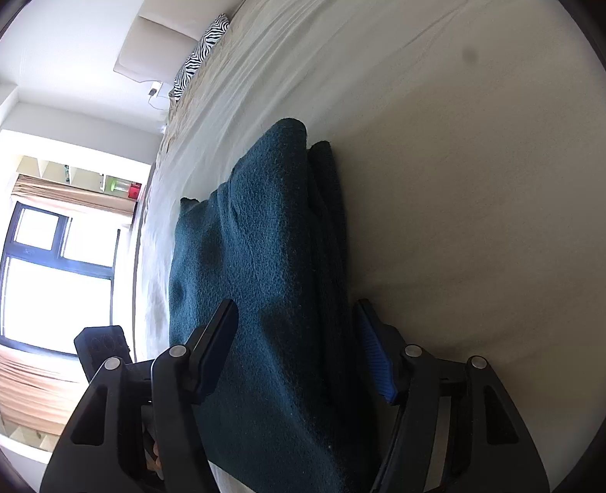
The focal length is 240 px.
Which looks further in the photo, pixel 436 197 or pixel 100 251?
pixel 100 251

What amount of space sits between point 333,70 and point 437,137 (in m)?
0.143

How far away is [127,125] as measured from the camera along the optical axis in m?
1.565

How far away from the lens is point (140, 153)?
1635 mm

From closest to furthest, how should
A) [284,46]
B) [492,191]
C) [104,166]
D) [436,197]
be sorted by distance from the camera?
[492,191]
[436,197]
[284,46]
[104,166]

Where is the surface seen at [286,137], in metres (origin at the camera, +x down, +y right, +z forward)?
(-0.074, -0.011, 0.150)

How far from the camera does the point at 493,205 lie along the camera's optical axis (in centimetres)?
9.4

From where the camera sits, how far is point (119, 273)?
1.985m

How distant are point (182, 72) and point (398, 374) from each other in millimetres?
1763

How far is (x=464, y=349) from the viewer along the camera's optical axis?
0.094 m

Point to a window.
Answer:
(50, 280)

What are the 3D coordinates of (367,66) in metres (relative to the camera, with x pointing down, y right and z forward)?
(-0.160, 0.060, 0.165)

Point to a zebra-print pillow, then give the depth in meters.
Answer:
(201, 55), 0.933 meters

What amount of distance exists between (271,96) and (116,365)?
32.8 cm

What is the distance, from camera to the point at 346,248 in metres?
0.156

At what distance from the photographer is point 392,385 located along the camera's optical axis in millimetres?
67

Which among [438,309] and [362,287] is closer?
[438,309]

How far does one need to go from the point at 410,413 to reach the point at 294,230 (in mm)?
100

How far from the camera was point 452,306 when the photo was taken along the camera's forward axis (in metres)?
0.103
